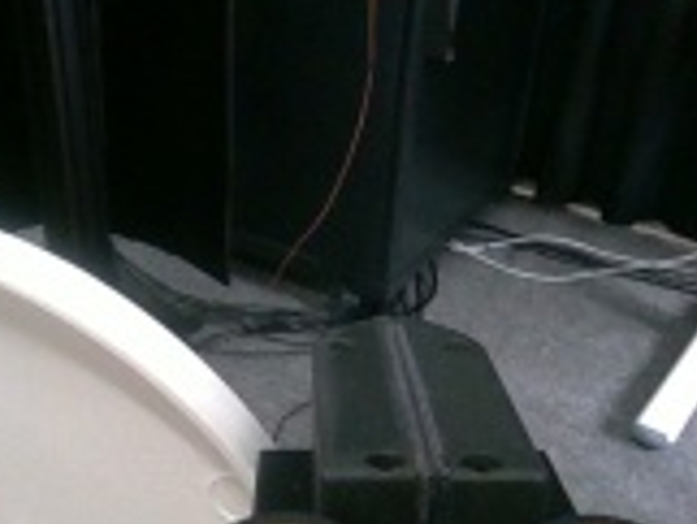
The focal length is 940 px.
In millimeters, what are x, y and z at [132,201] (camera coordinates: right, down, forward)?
(-392, -107, 1695)

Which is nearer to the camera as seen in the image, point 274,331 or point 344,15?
point 344,15

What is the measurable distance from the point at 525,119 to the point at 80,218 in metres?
1.098

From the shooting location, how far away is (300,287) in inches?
71.01

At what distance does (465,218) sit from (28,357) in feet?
6.619

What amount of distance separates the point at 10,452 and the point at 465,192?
6.355ft

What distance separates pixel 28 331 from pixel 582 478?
1.487 meters

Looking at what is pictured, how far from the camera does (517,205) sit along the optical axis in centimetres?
230.1

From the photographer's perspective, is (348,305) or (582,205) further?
(582,205)

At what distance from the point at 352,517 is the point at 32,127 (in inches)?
60.83

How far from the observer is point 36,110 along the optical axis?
58.77 inches

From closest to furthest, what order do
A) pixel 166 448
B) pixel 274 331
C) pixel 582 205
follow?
1. pixel 166 448
2. pixel 274 331
3. pixel 582 205

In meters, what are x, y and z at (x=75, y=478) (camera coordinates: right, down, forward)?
(-0.033, 0.026, 0.109)

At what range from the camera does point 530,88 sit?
2.170 metres

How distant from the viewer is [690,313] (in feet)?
6.341

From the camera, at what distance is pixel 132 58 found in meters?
1.548

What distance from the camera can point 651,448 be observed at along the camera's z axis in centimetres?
156.2

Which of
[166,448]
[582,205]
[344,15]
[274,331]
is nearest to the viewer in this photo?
[166,448]

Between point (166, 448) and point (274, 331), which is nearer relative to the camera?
point (166, 448)

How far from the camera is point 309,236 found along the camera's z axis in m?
1.707

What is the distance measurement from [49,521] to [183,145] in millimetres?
1520

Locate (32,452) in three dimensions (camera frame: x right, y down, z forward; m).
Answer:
(-0.038, 0.023, 0.108)

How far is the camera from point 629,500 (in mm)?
1448
